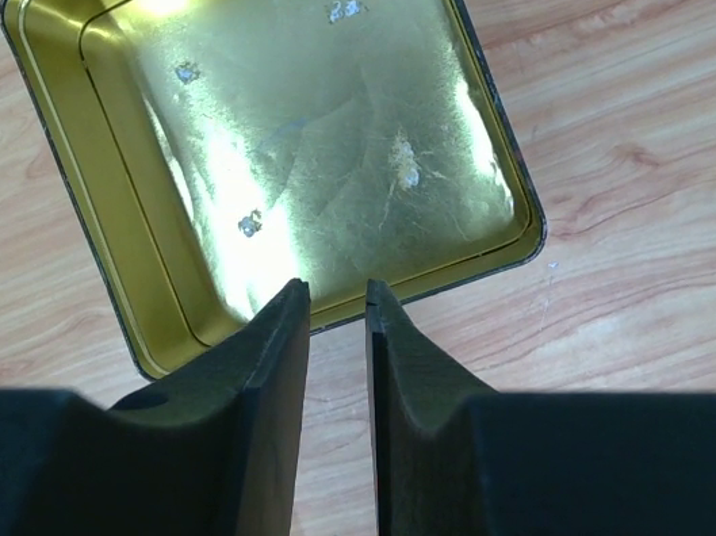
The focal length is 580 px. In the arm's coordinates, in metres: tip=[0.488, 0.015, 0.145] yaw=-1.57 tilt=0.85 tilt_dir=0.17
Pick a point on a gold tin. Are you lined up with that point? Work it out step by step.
Gold tin: pixel (248, 50)
Spot straight below the gripper: (395, 255)
Offset right in the picture ≈ -0.067 m
Offset up in the picture ≈ 0.093 m
Picture right, in the arm's axes = (cos(yaw), sin(yaw)) = (cos(-1.57), sin(-1.57)) = (0.001, -1.000)
Picture up, in the arm's axes = (-sin(yaw), cos(yaw)) = (1.000, 0.001)
Move = offset right · picture right + offset up · picture up = -0.067 · (0.001, -1.000) + 0.093 · (1.000, 0.001) = (0.093, 0.067) m
Goal = tip + move = (0.488, 0.015) + (0.093, 0.067) = (0.581, 0.082) m
Length of the move = √(0.093² + 0.067²) = 0.115 m
Lined up (within 0.02 m)? 0.115 ≥ 0.02, so no
